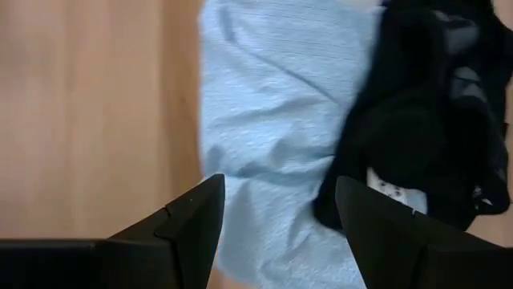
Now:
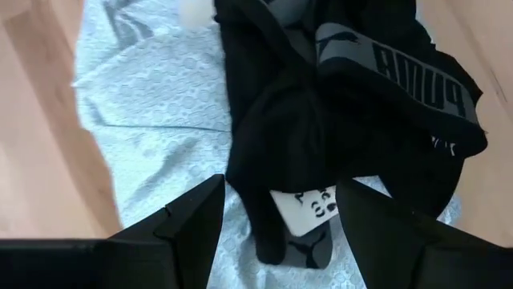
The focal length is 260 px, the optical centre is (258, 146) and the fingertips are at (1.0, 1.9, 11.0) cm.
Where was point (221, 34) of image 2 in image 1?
[380, 28]
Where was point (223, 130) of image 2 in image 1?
[341, 105]
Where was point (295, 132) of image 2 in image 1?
[410, 137]
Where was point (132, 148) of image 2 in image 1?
[251, 79]
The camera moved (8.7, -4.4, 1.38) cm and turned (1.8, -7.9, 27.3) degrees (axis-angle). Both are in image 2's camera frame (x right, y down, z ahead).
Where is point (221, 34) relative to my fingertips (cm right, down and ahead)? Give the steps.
Same point in image 1: (380, 28)
Lens distortion: small
With the camera's turn undone = (380, 28) rotated by (-1.8, 7.9, -27.3) degrees = (352, -22)
Disparity in x = 352 - 221 = 131 px
Pixels from centre = 352 - 258 = 94 px
Depth = (focal length * move right - pixels from centre * move ahead) / disparity = (260 * 8.7 - 94 * 1.38) / 131 = (2262 - 129.72) / 131 = 2132.28 / 131 = 16.3 cm
Right of the camera = (x - centre x) * depth / focal length = (221 - 258) * 16.3 / 260 = -2.3 cm
Down from the camera = (y - centre y) * depth / focal length = (34 - 146) * 16.3 / 260 = -7.0 cm
Offset = (right, down, depth) - fingertips = (-2.3, -7.0, 16.3) - (1.0, 1.9, 11.0) = (-3.3, -8.9, 5.3) cm
Between the fingers? no
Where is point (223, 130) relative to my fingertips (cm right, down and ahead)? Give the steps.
Same point in image 1: (341, 105)
Lens distortion: small
With the camera's turn undone = (341, 105) rotated by (-1.8, 7.9, -27.3) degrees = (352, 68)
Disparity in x = 352 - 223 = 129 px
Pixels from centre = 352 - 258 = 94 px
Depth = (focal length * move right - pixels from centre * move ahead) / disparity = (260 * 8.7 - 94 * 1.38) / 129 = (2262 - 129.72) / 129 = 2132.28 / 129 = 16.5 cm
Right of the camera = (x - centre x) * depth / focal length = (223 - 258) * 16.5 / 260 = -2.2 cm
Down from the camera = (y - centre y) * depth / focal length = (130 - 146) * 16.5 / 260 = -1.0 cm
Offset = (right, down, depth) - fingertips = (-2.2, -1.0, 16.5) - (1.0, 1.9, 11.0) = (-3.2, -2.9, 5.5) cm
Between the fingers? no
